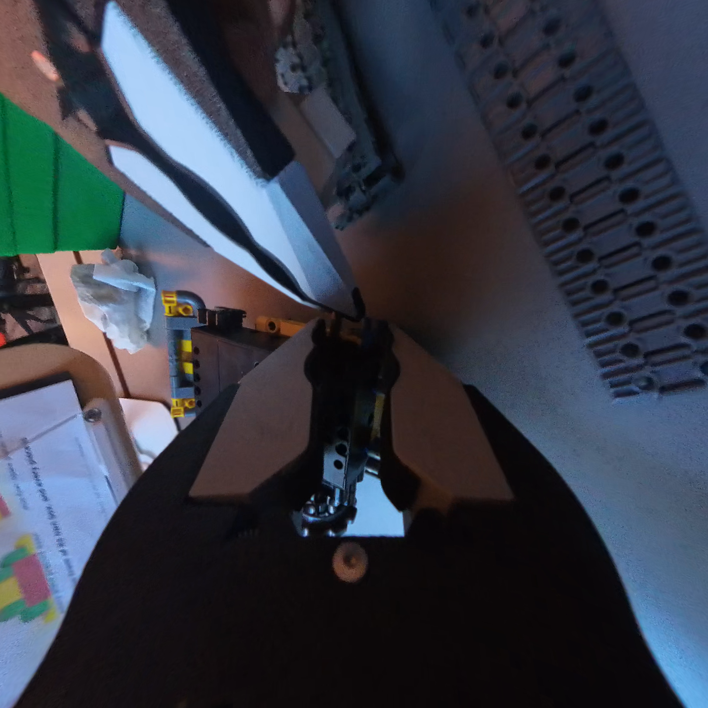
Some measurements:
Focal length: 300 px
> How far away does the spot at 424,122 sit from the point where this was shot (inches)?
5.1 in
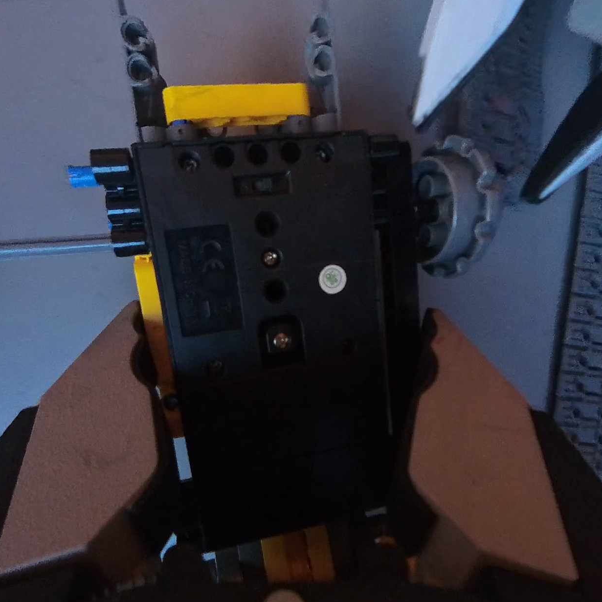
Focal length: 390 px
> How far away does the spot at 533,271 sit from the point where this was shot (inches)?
7.5 in
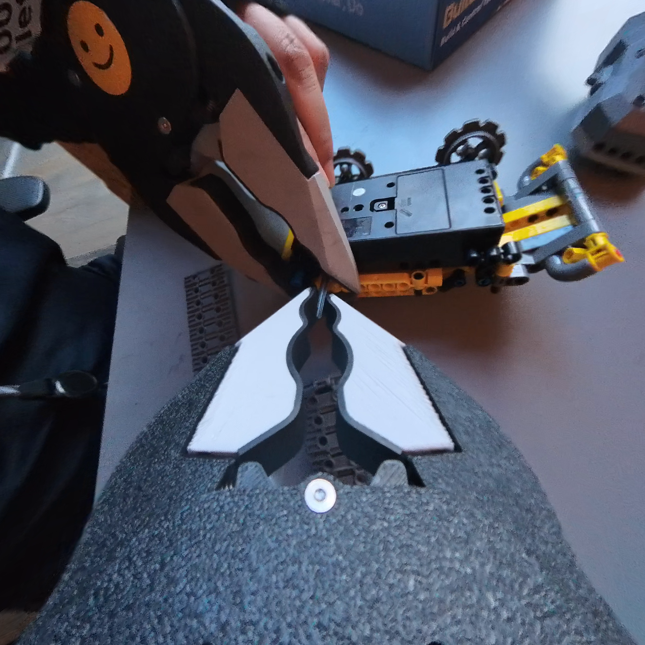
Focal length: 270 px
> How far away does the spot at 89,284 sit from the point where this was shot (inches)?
11.5 in
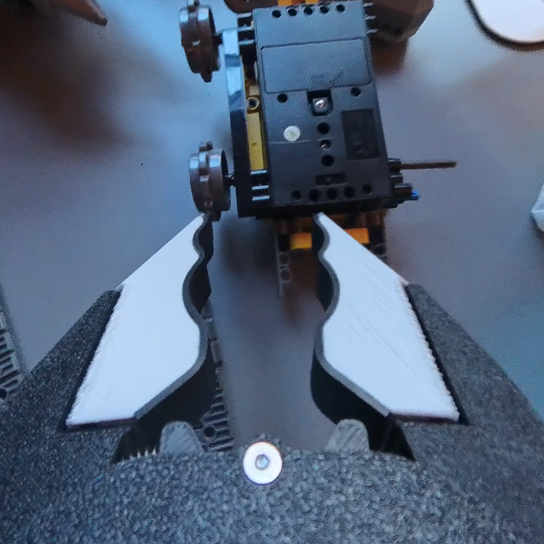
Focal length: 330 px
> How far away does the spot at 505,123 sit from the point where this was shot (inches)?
8.3 in
